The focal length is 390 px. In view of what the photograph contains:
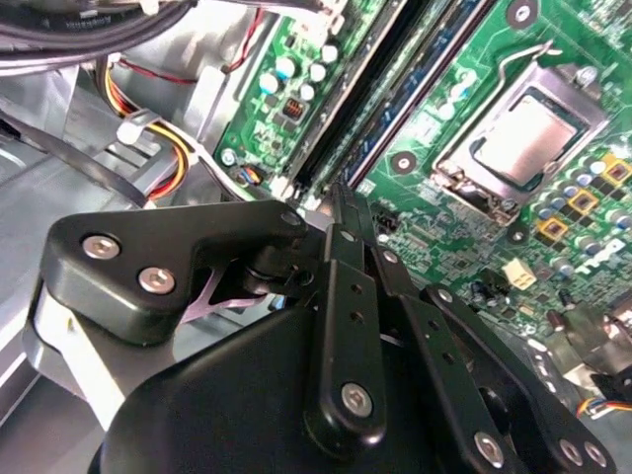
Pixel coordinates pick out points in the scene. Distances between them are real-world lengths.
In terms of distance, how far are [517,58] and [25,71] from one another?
0.18 meters

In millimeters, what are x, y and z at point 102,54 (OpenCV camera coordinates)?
(-67, -56, 121)

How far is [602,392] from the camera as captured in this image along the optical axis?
203mm

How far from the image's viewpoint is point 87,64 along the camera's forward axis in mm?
143

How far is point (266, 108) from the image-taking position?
0.18 meters

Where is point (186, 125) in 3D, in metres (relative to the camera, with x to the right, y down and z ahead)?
(-0.063, -0.053, 0.192)

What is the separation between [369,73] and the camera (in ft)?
0.53

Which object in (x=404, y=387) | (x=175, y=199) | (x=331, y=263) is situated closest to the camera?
(x=404, y=387)

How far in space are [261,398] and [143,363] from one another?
2.3 centimetres

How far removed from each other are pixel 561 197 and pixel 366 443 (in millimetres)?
175

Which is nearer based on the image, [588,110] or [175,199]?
[588,110]

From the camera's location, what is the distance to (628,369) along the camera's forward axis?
18.2 centimetres

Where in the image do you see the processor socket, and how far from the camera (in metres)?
[519,138], 0.173 metres

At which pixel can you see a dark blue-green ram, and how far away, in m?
[420, 94], 0.163 m

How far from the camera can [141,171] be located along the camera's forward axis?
15.8 cm

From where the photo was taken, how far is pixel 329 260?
10.9cm

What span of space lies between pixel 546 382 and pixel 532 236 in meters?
0.09

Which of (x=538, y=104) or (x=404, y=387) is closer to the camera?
(x=404, y=387)

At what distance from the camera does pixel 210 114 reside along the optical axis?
0.19 m
